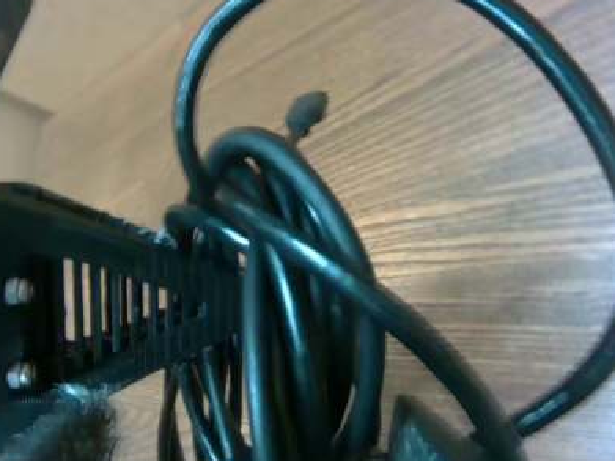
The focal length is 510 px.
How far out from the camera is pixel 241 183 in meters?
0.115

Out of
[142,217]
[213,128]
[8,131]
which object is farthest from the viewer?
[8,131]

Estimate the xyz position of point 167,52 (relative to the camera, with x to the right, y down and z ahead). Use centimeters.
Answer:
(-20.4, -25.9, 72.4)

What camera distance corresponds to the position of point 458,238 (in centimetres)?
35.0

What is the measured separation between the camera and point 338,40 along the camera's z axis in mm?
484

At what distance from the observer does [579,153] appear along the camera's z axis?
1.034ft

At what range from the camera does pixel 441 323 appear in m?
0.341

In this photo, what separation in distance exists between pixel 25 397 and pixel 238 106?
1.572 ft

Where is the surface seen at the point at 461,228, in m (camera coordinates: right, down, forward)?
(0.101, -0.001, 0.350)

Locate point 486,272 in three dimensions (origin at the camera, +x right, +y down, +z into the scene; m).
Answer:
(0.111, 0.027, 0.331)

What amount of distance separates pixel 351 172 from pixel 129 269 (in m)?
0.313

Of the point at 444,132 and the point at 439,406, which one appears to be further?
the point at 444,132

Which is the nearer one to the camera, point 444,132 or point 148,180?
point 444,132

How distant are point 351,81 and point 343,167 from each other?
8.3cm

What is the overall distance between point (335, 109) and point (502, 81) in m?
0.146

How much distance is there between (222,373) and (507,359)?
8.50 inches

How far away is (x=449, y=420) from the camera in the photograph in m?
0.321

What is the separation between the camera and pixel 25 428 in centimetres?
11.8

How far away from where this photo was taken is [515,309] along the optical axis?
1.030 feet

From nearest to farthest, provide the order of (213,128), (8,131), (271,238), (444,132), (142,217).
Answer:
(271,238) → (444,132) → (213,128) → (142,217) → (8,131)

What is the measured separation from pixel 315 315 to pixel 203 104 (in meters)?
0.553

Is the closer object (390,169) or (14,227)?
(14,227)

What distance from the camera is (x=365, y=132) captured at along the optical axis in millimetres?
429
